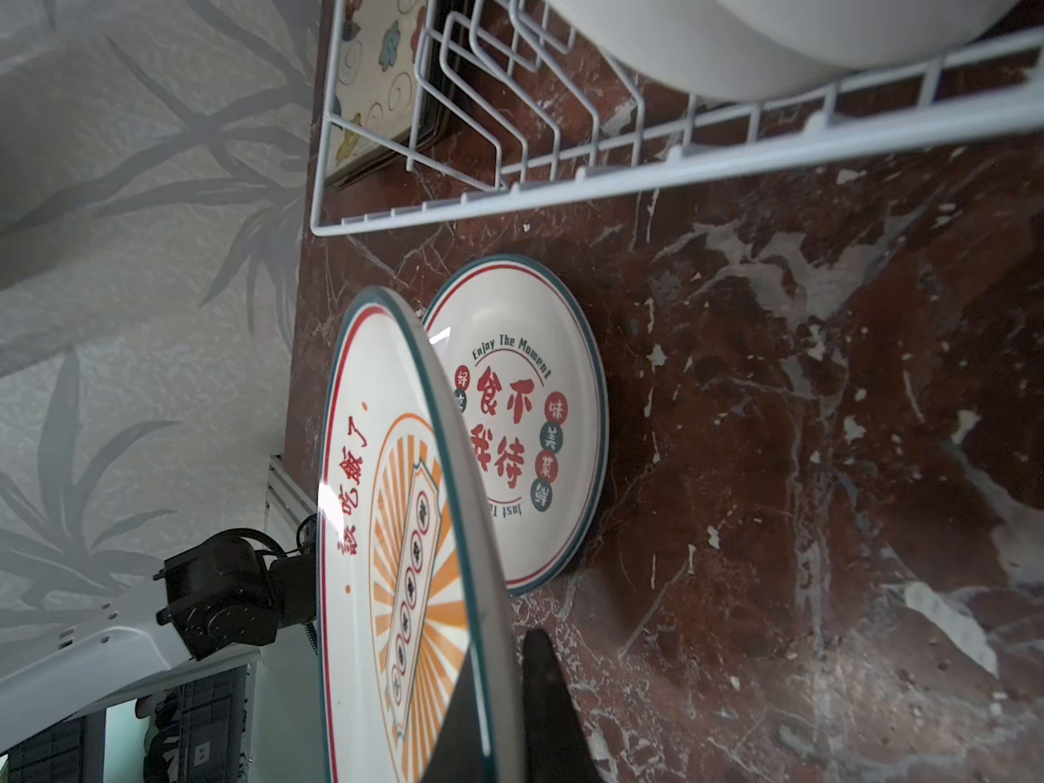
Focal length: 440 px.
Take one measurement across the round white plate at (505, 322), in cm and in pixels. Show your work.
True span ≈ 16.9 cm
Edge pixels: (486, 258), (577, 546)
Apparent span = √((577 - 486)² + (546 - 258)²) = 302 px
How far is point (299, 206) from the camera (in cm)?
69.7
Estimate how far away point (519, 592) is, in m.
0.24
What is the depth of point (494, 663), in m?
0.07
